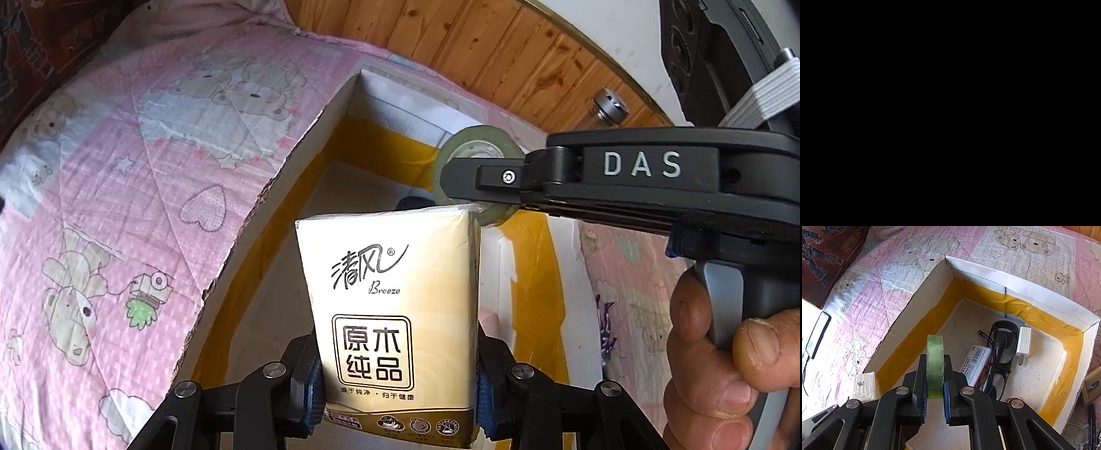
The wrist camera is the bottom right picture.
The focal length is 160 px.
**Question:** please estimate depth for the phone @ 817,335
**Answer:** Looks like 47.2cm.

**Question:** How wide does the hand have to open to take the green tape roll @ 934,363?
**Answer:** Around 1.0cm across.

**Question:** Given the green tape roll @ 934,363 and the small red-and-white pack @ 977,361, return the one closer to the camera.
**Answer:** Going with the green tape roll.

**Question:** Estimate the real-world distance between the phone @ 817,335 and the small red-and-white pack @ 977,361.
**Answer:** Looks like 54.3cm.

